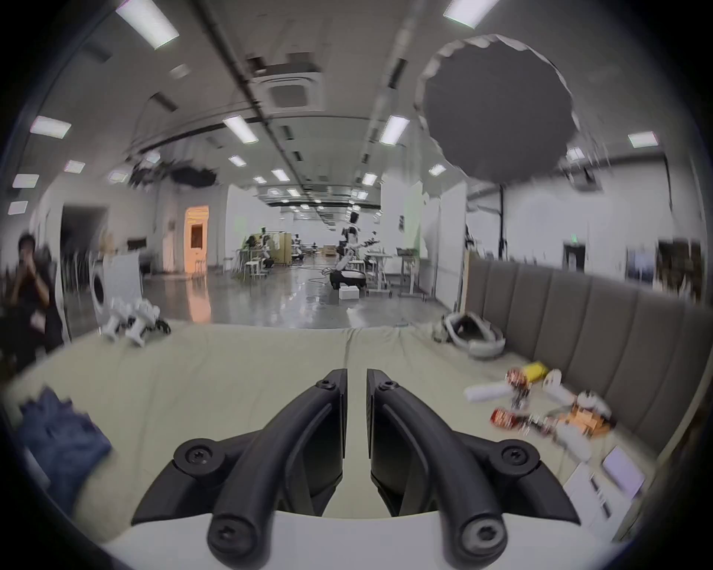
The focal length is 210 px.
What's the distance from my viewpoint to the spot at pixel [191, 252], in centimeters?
It's 555.6 centimeters away.
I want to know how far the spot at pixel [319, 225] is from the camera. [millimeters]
Somewhere near 6504 millimeters.
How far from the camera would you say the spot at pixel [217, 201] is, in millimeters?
That's 5746 millimeters.
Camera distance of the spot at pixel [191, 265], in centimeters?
560.9 centimeters or so.
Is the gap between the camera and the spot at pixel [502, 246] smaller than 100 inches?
yes
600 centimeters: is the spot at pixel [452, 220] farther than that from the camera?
no
